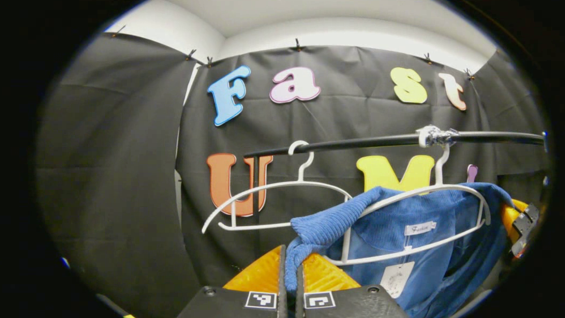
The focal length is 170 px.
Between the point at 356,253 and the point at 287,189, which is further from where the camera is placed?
the point at 287,189

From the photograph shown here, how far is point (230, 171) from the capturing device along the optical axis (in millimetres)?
660

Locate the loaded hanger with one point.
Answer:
[422,216]

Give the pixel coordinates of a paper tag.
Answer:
(396, 278)

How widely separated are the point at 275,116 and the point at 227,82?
1.127ft

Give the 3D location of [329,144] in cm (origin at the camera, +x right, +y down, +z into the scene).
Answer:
(7.7, -2.8, 27.2)

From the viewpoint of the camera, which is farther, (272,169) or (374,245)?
(272,169)

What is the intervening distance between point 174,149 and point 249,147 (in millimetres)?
353

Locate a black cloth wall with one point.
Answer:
(127, 179)

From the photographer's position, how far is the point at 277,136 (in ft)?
2.092

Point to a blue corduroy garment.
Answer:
(433, 254)

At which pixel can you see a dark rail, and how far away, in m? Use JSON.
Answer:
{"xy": [369, 142], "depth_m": 0.220}

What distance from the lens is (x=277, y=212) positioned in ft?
1.931

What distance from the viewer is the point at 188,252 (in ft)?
2.129

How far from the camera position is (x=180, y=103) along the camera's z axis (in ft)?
2.258

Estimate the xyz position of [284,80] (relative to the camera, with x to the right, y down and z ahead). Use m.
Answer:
(0.005, -0.390, 0.675)

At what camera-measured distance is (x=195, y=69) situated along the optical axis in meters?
0.777

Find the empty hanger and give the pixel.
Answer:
(272, 203)

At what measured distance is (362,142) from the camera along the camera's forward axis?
22.9 centimetres

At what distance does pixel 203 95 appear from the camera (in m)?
0.742

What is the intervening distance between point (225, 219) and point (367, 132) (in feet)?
2.177

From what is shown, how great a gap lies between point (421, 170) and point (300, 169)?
499 mm

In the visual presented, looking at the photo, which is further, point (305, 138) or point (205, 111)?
point (205, 111)
